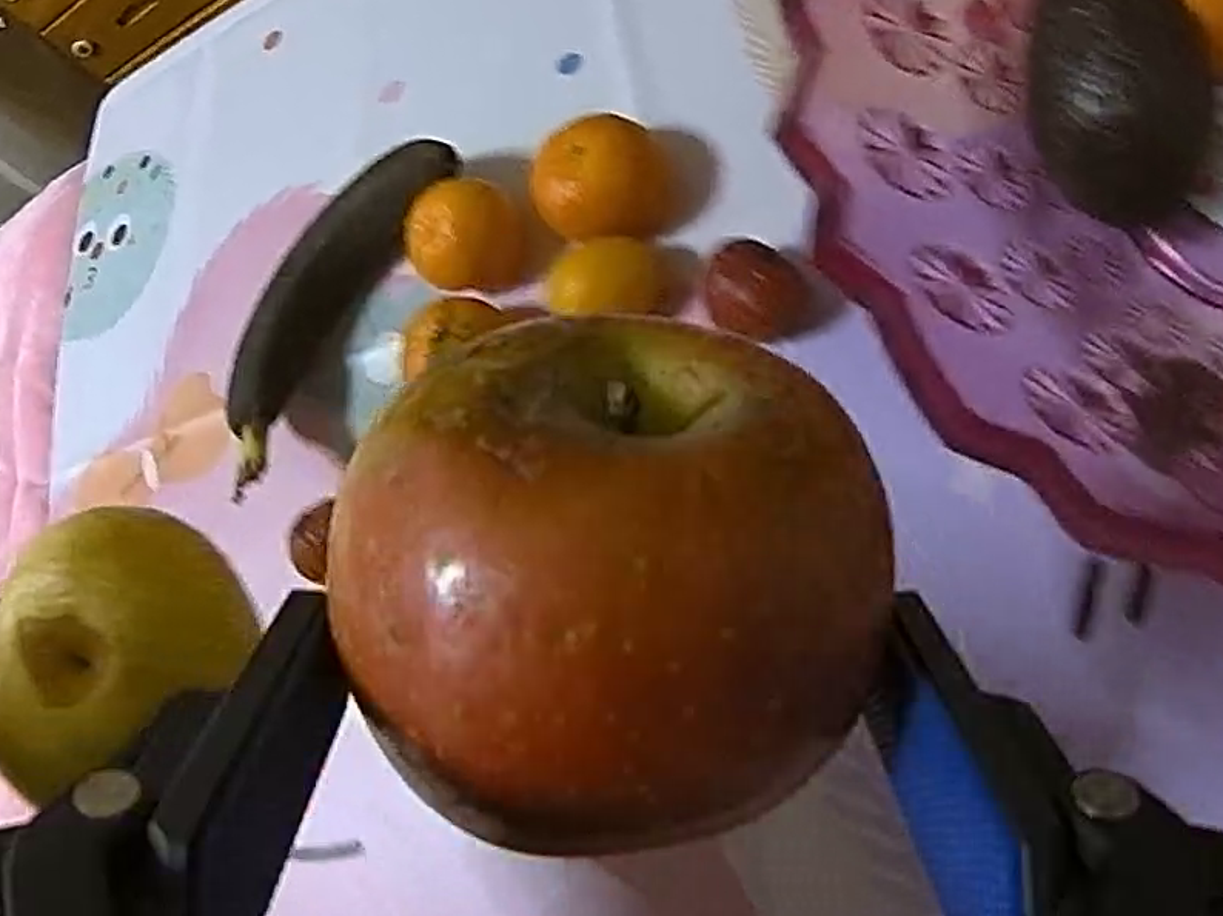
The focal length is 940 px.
Given the location of the smaller orange at (465, 225), what camera-frame translation (left/right, up/down, forward/back) would bring the apple at (612, 545) to it?
Answer: left 1.9 inches, then up 2.5 inches, then forward 9.2 inches
Would the robot find the apple narrow enough for its fingers, which open to 3 inches?
Answer: yes
